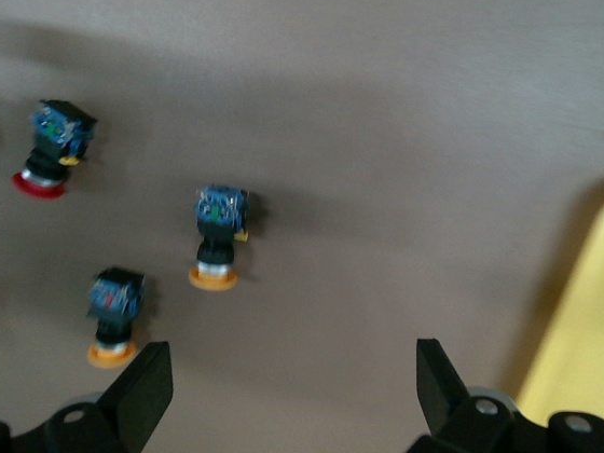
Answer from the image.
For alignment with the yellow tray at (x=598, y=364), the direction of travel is right.
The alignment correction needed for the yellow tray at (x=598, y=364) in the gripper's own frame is 22.1 centimeters right and 8.4 centimeters down.
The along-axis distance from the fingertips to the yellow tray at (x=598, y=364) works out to 13.7 centimeters.
